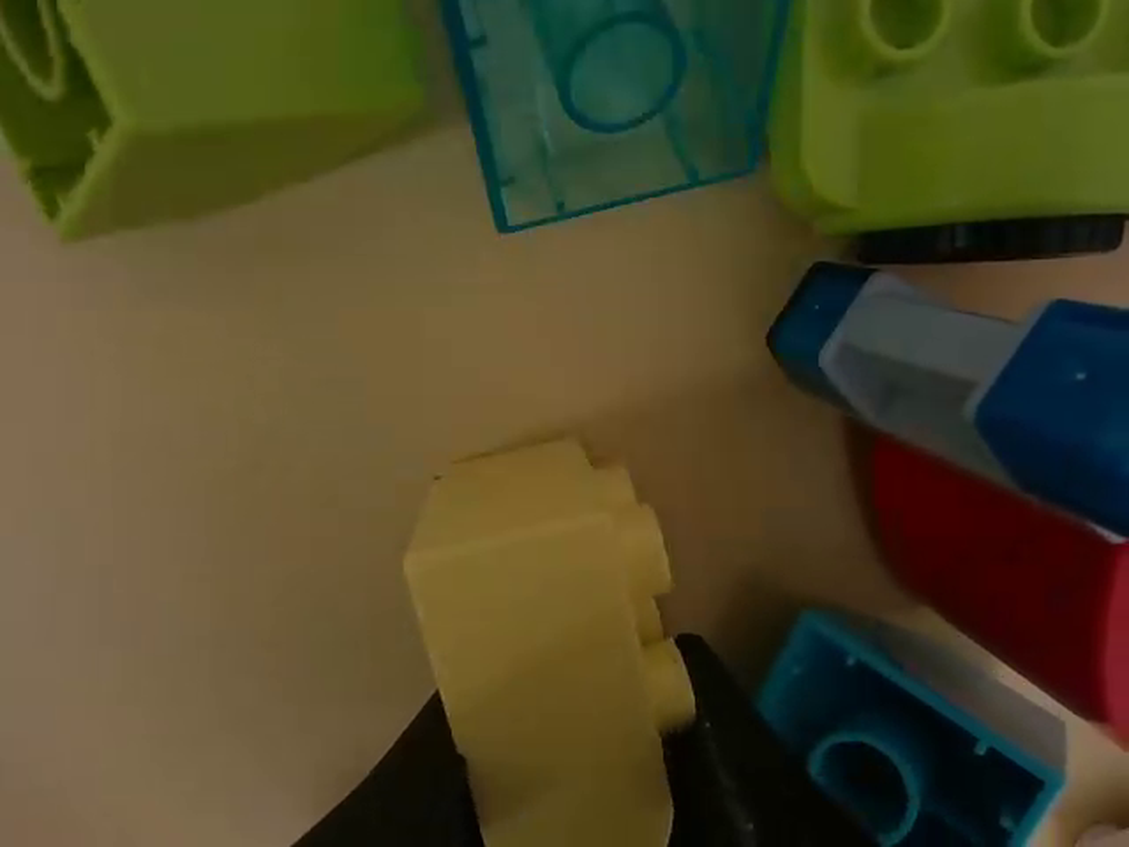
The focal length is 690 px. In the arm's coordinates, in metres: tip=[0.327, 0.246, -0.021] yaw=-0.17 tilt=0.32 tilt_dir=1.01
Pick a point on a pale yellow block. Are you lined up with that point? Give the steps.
Pale yellow block: at (538, 618)
Spot straight below the gripper: (583, 680)
Offset right in the picture ≈ -0.008 m
Offset up in the picture ≈ 0.022 m
Picture right, in the arm's axes = (cos(yaw), sin(yaw)) = (cos(-0.17), sin(-0.17)) = (0.986, -0.169)
Picture up, in the arm's axes = (-sin(yaw), cos(yaw)) = (0.169, 0.986)
Move = offset right · picture right + offset up · picture up = -0.008 · (0.986, -0.169) + 0.022 · (0.169, 0.986) = (-0.004, 0.023) m
New position = tip + move = (0.327, 0.246) + (-0.004, 0.023) = (0.323, 0.269) m
Distance to move = √((-0.004)² + 0.023²) = 0.023 m
Lined up (within 0.02 m)? 0.023 ≥ 0.02, so no
